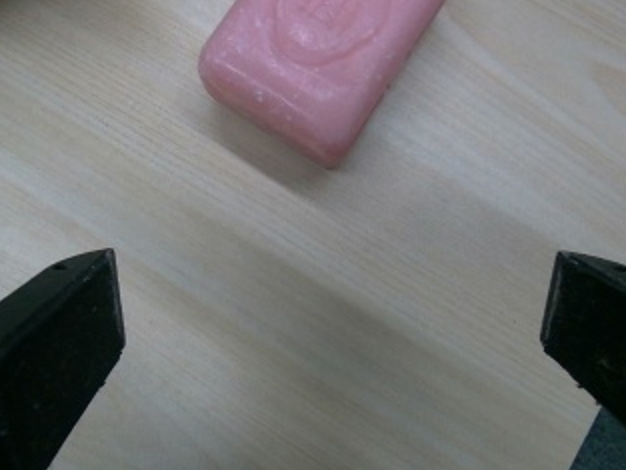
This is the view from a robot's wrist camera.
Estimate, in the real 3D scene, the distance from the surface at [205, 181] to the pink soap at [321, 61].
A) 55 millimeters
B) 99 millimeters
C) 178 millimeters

A

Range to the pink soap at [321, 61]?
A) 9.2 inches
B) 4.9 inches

B

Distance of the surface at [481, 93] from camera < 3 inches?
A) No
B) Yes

A

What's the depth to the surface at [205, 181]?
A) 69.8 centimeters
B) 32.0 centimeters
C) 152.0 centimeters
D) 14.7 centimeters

D

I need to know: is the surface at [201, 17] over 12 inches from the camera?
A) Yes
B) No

B

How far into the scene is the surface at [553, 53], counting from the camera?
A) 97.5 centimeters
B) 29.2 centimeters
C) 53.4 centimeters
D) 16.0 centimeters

D

